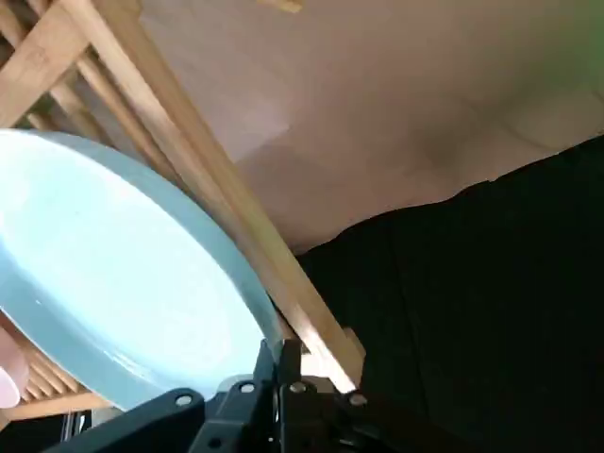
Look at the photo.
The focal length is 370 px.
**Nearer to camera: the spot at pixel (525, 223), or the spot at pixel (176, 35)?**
The spot at pixel (176, 35)

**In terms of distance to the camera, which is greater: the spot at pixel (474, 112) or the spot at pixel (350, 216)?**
The spot at pixel (350, 216)

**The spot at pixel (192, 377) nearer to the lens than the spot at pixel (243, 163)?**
Yes

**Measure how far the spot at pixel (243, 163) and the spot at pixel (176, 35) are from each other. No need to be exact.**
19 cm

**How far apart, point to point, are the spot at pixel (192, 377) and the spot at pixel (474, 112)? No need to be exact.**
41 cm

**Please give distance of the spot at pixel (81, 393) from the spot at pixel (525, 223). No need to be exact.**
60 cm

